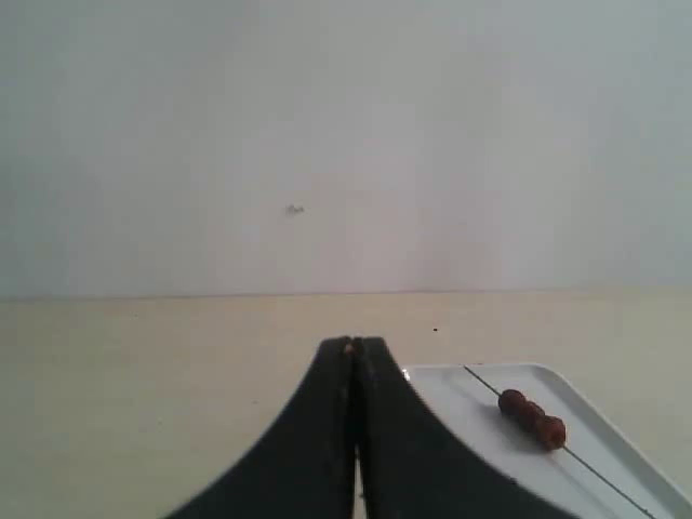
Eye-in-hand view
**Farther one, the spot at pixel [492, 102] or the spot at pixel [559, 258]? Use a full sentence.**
Of the spot at pixel [492, 102] and the spot at pixel [559, 258], the one with the larger depth is the spot at pixel [559, 258].

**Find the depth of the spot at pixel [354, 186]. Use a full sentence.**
From where the picture was taken, the spot at pixel [354, 186] is about 69.8 centimetres away.

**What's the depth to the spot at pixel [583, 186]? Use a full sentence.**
The spot at pixel [583, 186] appears at a camera distance of 79.4 centimetres.

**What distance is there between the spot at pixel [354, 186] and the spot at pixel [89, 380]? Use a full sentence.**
The real-world distance between the spot at pixel [354, 186] and the spot at pixel [89, 380] is approximately 37.6 centimetres.

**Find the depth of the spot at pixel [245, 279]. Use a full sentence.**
The spot at pixel [245, 279] is at a depth of 70.9 centimetres.

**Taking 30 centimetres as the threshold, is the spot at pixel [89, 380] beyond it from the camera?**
Yep

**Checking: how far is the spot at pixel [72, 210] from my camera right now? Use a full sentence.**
The distance between the lens and the spot at pixel [72, 210] is 61.7 centimetres.

